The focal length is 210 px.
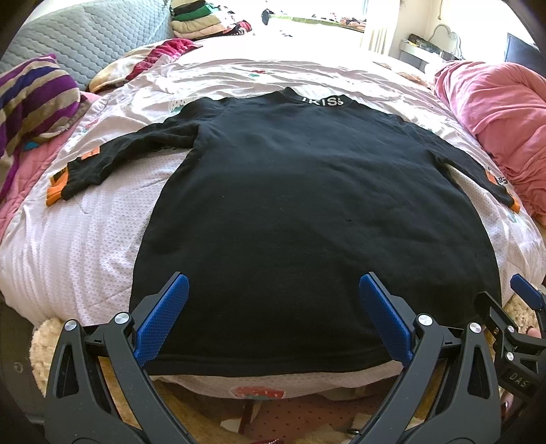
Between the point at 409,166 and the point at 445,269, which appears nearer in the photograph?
the point at 445,269

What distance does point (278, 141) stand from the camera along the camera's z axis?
27.9 centimetres

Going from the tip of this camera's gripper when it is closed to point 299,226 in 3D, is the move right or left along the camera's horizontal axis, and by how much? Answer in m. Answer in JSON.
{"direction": "right", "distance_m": 0.025}

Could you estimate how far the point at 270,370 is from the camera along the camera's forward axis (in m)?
0.13

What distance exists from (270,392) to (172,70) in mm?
856

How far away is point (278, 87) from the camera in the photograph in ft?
1.40

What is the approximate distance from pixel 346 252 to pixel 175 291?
0.460 feet

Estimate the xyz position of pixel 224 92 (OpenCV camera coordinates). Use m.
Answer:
(-0.107, -0.279, 0.401)

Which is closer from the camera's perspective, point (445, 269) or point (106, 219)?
point (445, 269)

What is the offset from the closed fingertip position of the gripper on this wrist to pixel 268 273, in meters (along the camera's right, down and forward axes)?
(-0.003, 0.009, 0.033)

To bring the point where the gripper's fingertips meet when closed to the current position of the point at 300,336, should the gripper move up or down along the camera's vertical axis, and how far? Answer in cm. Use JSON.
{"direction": "down", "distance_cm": 5.5}

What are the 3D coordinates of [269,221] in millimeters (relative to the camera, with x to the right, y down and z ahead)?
(-3, 4, 191)

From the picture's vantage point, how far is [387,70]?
2.588 feet

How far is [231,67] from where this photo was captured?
538 millimetres

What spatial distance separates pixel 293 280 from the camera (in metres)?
0.16

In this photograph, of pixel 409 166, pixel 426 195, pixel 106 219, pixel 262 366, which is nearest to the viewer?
pixel 262 366

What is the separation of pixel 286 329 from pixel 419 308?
0.12 m

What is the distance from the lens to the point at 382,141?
308 millimetres

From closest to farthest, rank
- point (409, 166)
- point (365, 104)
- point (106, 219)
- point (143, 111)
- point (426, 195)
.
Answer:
point (106, 219), point (426, 195), point (409, 166), point (143, 111), point (365, 104)

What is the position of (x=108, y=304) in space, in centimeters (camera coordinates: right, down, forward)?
(-15.0, 8.0, 13.6)

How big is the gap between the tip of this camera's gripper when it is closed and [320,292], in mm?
52

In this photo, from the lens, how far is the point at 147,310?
7.3 cm

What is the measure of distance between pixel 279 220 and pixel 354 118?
0.976ft

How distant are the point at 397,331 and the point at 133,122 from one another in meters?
0.48

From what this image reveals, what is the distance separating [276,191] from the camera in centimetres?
21.3

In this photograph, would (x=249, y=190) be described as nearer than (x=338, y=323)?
No

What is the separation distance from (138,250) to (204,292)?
0.274 ft
